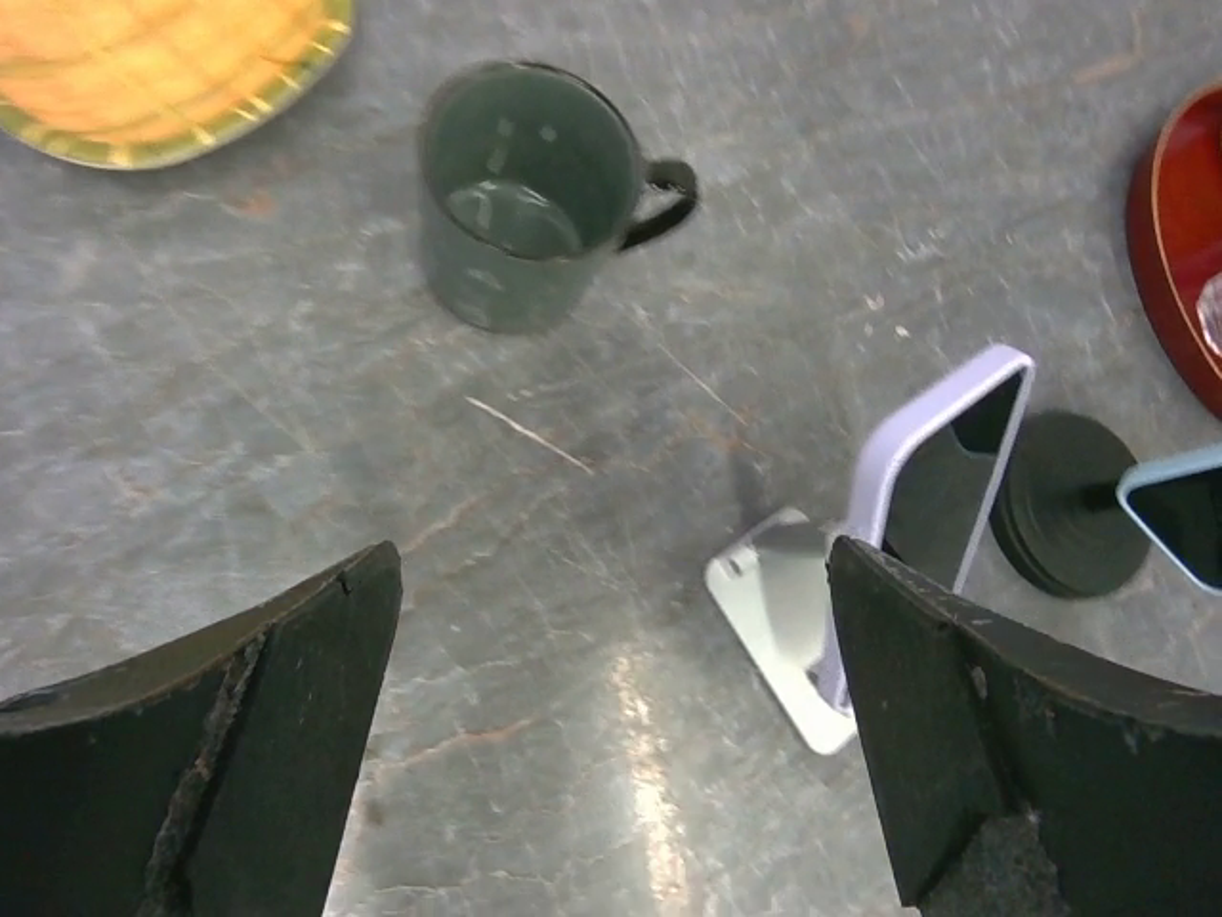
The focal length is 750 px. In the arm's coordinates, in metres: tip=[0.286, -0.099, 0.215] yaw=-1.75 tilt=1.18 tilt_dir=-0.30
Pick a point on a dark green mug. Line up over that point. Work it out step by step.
Dark green mug: at (526, 201)
Where the gripper would land: (494, 625)
Error right in the picture: about 0.005 m
Error up in the picture: about 0.205 m
Picture right, in the arm's axes = (cos(yaw), sin(yaw)) = (cos(-1.75), sin(-1.75)) = (-0.178, -0.984)
Picture up, in the arm's axes = (-sin(yaw), cos(yaw)) = (0.984, -0.178)
Move = error right * picture right + error up * picture up = 0.005 * (-0.178, -0.984) + 0.205 * (0.984, -0.178) = (0.201, -0.041) m
New position = tip + move = (0.286, -0.099) + (0.201, -0.041) = (0.487, -0.140) m
Length of the move = sqrt(0.201^2 + (-0.041)^2) = 0.205 m
Lined up already (within 0.02 m)? 0.205 >= 0.02, so no
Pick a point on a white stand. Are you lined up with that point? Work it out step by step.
White stand: at (774, 612)
Where the gripper would land: (494, 625)
Error right in the picture: about 0.136 m
Error up in the picture: about 0.007 m
Picture right, in the arm's axes = (cos(yaw), sin(yaw)) = (cos(-1.75), sin(-1.75)) = (-0.178, -0.984)
Picture up, in the arm's axes = (-sin(yaw), cos(yaw)) = (0.984, -0.178)
Move = error right * picture right + error up * picture up = 0.136 * (-0.178, -0.984) + 0.007 * (0.984, -0.178) = (-0.017, -0.135) m
New position = tip + move = (0.286, -0.099) + (-0.017, -0.135) = (0.269, -0.234) m
Length of the move = sqrt((-0.017)^2 + (-0.135)^2) = 0.136 m
Lined up (within 0.02 m)? 0.136 >= 0.02, so no
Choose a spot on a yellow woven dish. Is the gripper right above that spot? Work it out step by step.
Yellow woven dish: at (153, 67)
Where the gripper would land: (494, 625)
Error right in the picture: about -0.168 m
Error up in the picture: about 0.246 m
Picture right, in the arm's axes = (cos(yaw), sin(yaw)) = (cos(-1.75), sin(-1.75)) = (-0.178, -0.984)
Picture up, in the arm's axes = (-sin(yaw), cos(yaw)) = (0.984, -0.178)
Move = error right * picture right + error up * picture up = -0.168 * (-0.178, -0.984) + 0.246 * (0.984, -0.178) = (0.272, 0.122) m
New position = tip + move = (0.286, -0.099) + (0.272, 0.122) = (0.558, 0.023) m
Length of the move = sqrt(0.272^2 + 0.122^2) = 0.298 m
Lined up (within 0.02 m)? 0.298 >= 0.02, so no
